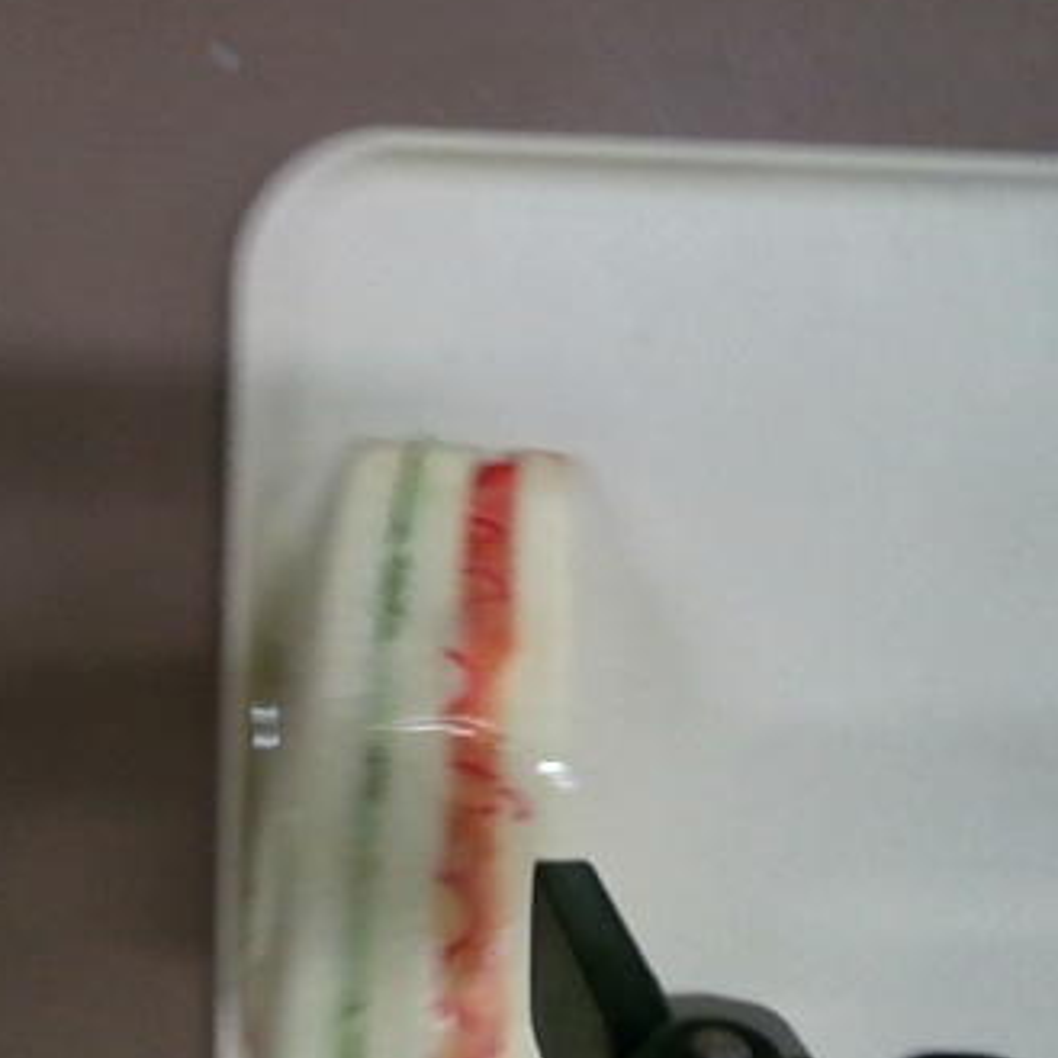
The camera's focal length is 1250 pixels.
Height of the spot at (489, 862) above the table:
0.070 m
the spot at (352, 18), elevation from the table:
0.000 m
